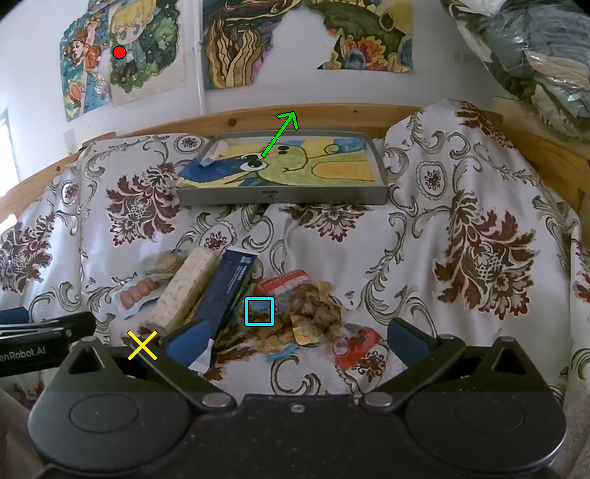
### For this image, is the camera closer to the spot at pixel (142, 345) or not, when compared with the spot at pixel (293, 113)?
Yes

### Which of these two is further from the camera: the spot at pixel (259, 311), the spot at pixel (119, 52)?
Checking the spot at pixel (259, 311) against the spot at pixel (119, 52), the farther from the camera turns out to be the spot at pixel (119, 52).

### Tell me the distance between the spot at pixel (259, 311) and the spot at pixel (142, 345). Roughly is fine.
As the crow flies, the spot at pixel (259, 311) to the spot at pixel (142, 345) is 25 centimeters.

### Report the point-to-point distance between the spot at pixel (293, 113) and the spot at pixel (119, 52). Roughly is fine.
The actual distance between the spot at pixel (293, 113) and the spot at pixel (119, 52) is close to 58 centimeters.

